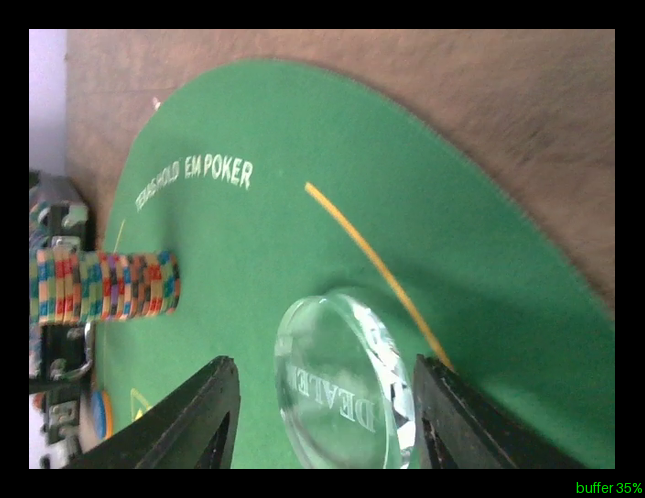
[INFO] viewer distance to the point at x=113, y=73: 33 centimeters
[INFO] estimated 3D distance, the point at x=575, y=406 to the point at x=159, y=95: 28 centimeters
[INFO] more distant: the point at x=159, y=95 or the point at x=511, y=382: the point at x=159, y=95
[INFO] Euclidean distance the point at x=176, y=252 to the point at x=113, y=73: 22 centimeters
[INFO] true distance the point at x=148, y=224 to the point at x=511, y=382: 25 centimeters
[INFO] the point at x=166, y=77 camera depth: 23 centimeters
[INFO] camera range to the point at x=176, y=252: 22 centimeters
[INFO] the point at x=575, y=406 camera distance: 7 centimeters
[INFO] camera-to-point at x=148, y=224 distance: 26 centimeters
